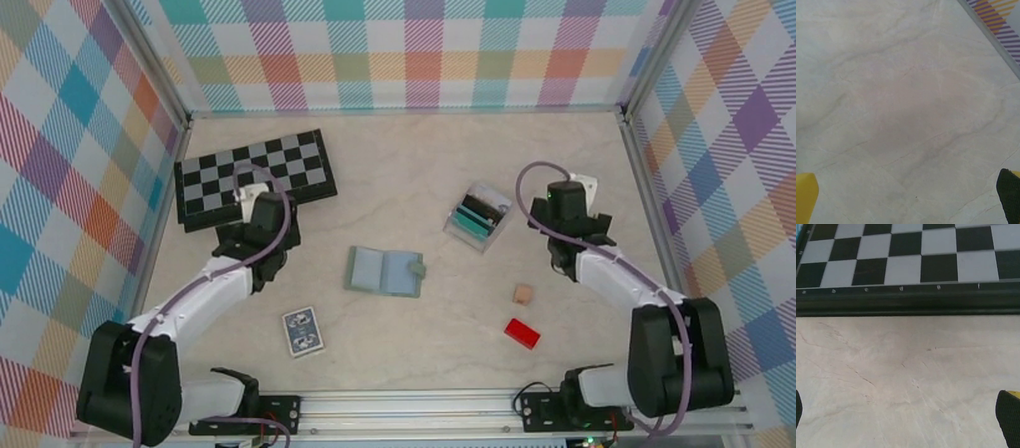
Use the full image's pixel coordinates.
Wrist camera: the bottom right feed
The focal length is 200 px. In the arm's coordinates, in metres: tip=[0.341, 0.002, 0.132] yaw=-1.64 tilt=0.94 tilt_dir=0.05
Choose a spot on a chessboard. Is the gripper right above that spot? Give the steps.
Chessboard: pixel (920, 249)
Spot straight below the gripper: (916, 416)
Gap right in the image: about 0.017 m
Gap up in the image: about 0.178 m
Image right, in the arm's axes = (cos(yaw), sin(yaw)) = (cos(-1.64), sin(-1.64)) = (-0.069, -0.998)
Image up, in the arm's axes = (-sin(yaw), cos(yaw)) = (0.998, -0.069)
Move = gap right * image right + gap up * image up = 0.017 * (-0.069, -0.998) + 0.178 * (0.998, -0.069) = (0.176, -0.029) m
Goal = tip + move = (0.341, 0.002) + (0.176, -0.029) = (0.517, -0.027) m
Distance to move = sqrt(0.176^2 + (-0.029)^2) = 0.178 m
Lined up (within 0.02 m)? 0.178 >= 0.02, so no
